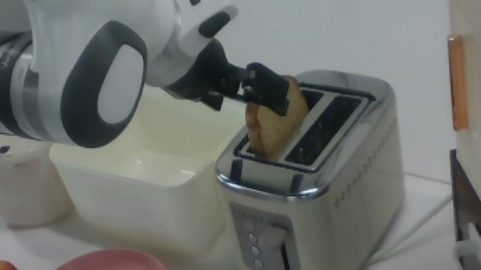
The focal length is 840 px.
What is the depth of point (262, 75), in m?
0.875
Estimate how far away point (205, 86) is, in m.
0.867
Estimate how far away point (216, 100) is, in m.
1.006
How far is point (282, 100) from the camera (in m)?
0.898
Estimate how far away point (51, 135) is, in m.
0.739
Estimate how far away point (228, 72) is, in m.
0.880
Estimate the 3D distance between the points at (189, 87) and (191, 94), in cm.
1.5
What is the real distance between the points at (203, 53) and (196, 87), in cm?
3.9
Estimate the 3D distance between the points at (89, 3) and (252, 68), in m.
0.222
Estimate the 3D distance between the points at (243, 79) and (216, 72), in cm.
3.1
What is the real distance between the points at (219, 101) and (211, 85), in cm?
14.2
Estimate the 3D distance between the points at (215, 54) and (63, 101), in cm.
21.0
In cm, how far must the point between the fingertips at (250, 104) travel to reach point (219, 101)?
4.3
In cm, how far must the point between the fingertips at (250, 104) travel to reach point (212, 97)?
4.6
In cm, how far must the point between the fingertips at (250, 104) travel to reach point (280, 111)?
5.1
